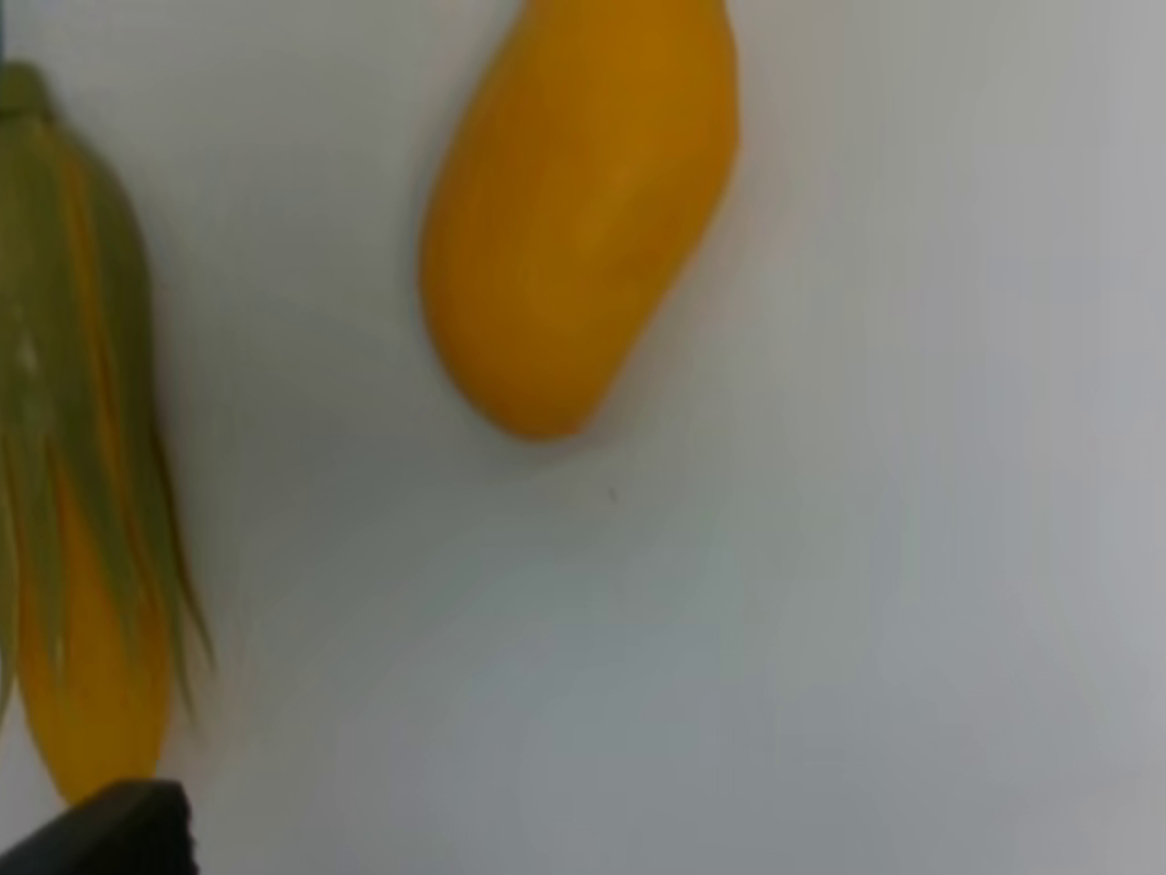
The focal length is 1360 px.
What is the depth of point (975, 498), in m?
0.369
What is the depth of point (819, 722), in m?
0.378
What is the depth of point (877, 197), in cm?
36.8
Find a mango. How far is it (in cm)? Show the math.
Pixel: (581, 191)
Opposite edges: (454, 135), (691, 254)
Span in pixels = sqrt((691 - 454)^2 + (254 - 135)^2) = 265 px
Real span: about 6.7 cm
Depth = focal length * real span / span in pixels = 1360 * 6.7 / 265 = 34.4 cm
